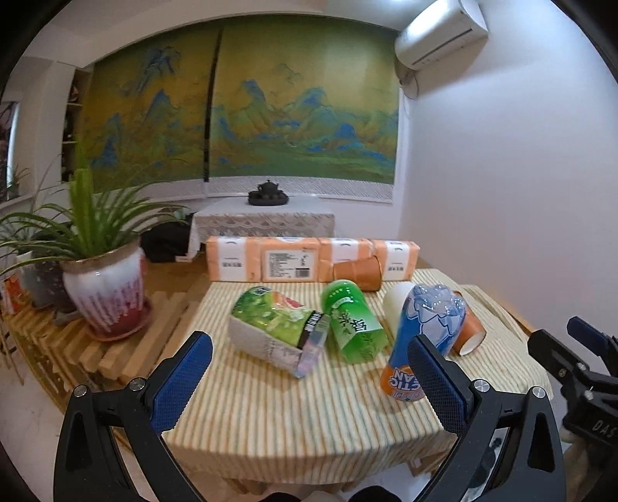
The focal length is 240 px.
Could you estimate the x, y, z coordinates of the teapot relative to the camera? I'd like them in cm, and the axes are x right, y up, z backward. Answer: -24.0, 40.3, -133.3
